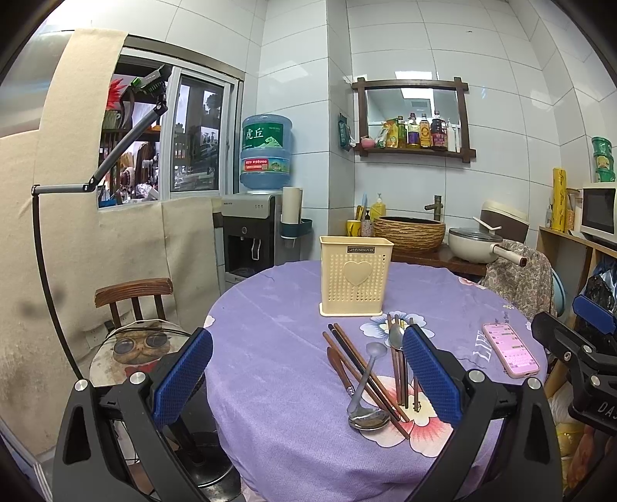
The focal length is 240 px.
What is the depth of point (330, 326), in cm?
42.6
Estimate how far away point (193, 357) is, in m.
0.085
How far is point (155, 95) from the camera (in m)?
0.296
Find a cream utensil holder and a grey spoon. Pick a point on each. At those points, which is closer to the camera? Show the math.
Cream utensil holder: at (354, 263), depth ~ 44.2 cm
Grey spoon: at (361, 415), depth ~ 22.1 cm
Depths: 22.1 < 44.2
Closer: grey spoon
